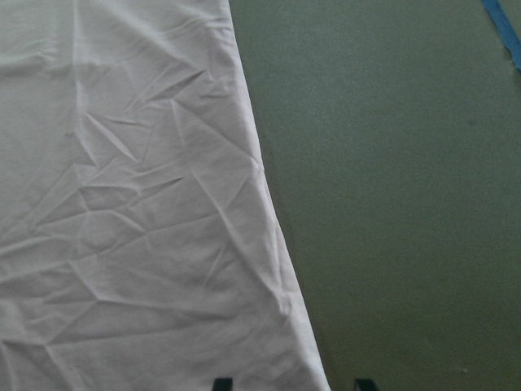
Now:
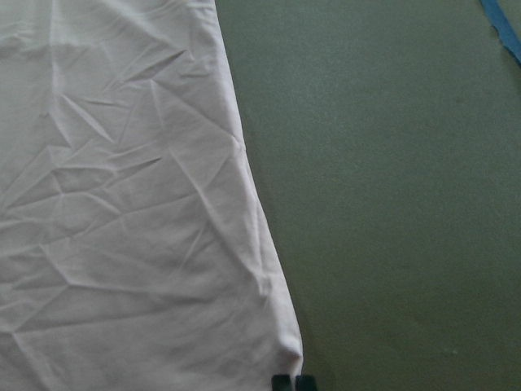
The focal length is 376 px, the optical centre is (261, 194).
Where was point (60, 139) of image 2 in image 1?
[86, 158]
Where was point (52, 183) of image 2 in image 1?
[79, 201]
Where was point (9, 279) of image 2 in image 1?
[40, 294]
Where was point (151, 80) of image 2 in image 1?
[172, 100]
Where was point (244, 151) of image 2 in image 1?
[263, 173]
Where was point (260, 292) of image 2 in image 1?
[281, 311]
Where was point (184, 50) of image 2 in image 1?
[203, 71]
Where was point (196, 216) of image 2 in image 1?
[217, 235]
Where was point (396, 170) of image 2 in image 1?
[410, 192]
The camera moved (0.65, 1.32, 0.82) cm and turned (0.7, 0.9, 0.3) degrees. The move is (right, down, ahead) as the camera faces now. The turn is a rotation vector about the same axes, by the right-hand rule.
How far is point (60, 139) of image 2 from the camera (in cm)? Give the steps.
Same point in image 1: (86, 158)
Lens distortion: small
Without the rotation = (86, 158) rotated by (-0.7, -0.9, -0.3) degrees = (79, 163)
Shift in y = 163 − 139 = 24 px
Pixels from centre = 163 − 194 = -31 px
Depth = (focal length × move down − pixels from centre × move ahead) / shift = (376 × 1.32 − (-31) × 0.82) / 24 = (496.32 − (-25.42)) / 24 = 521.74 / 24 = 21.7 cm
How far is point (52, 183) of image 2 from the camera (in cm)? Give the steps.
Same point in image 1: (79, 201)
Lens distortion: small
Without the rotation = (79, 201) rotated by (-0.7, -0.9, -0.3) degrees = (72, 207)
Shift in y = 207 − 183 = 24 px
Pixels from centre = 207 − 194 = 13 px
Depth = (focal length × move down − pixels from centre × move ahead) / shift = (376 × 1.32 − 13 × 0.82) / 24 = (496.32 − 10.66) / 24 = 485.66 / 24 = 20.2 cm
